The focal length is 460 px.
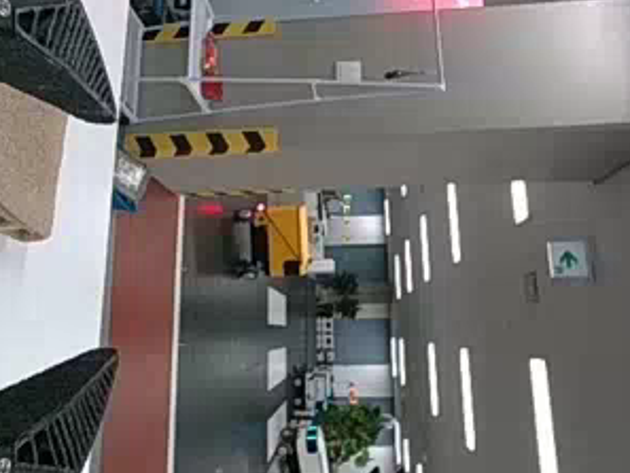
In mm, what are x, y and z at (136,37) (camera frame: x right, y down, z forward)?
(-913, -1021, 2304)

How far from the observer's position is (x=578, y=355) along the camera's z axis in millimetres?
3232

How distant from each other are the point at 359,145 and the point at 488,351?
3.81 m

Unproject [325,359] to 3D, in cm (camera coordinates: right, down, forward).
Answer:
(30.0, 366.4, 1376.7)

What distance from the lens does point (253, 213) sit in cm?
481.0

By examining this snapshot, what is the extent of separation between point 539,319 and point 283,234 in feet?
8.20

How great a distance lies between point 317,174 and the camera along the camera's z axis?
8.942 ft

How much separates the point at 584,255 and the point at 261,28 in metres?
2.38

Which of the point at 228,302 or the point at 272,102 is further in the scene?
the point at 228,302

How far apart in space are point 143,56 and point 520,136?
1.98 m

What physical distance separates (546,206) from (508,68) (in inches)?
69.97

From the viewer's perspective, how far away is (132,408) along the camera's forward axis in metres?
2.60

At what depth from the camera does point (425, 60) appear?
229.0cm

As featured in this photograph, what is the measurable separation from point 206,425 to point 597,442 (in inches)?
112.95

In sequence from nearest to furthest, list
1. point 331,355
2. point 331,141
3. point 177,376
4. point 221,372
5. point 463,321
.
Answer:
point 331,141 < point 177,376 < point 221,372 < point 463,321 < point 331,355

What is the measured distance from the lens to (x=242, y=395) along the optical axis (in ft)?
16.69

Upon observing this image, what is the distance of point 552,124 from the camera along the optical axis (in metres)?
2.17

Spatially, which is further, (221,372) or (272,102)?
(221,372)

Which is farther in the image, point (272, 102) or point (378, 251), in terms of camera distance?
point (378, 251)

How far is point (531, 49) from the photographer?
2.25m

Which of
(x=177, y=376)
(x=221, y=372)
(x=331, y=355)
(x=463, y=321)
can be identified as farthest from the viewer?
(x=331, y=355)

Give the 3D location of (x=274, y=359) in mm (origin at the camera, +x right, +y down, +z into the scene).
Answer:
(-636, 1919, 7180)

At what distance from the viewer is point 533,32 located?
2268mm
